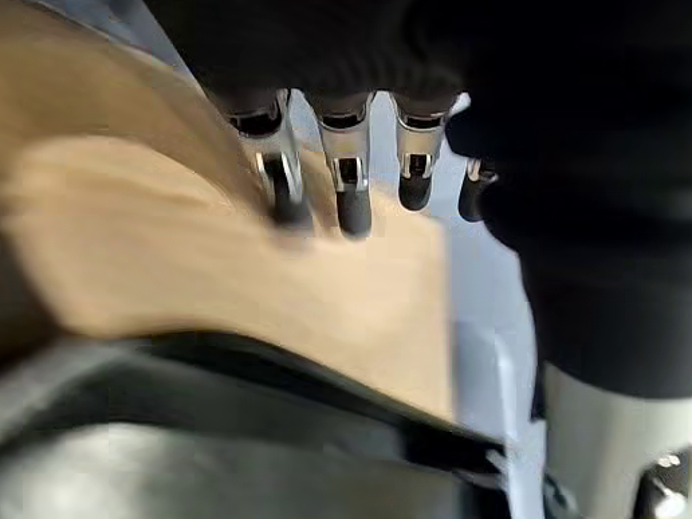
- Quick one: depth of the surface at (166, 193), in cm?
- 13.1 centimeters.
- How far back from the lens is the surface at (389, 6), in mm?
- 60 millimeters.
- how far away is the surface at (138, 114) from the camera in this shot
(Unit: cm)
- 13.2 centimeters.
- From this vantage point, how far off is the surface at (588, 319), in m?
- 0.060 meters.
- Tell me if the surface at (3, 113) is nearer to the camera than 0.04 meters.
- No.
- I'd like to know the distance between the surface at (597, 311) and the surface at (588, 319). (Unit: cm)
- 0.2 centimeters.
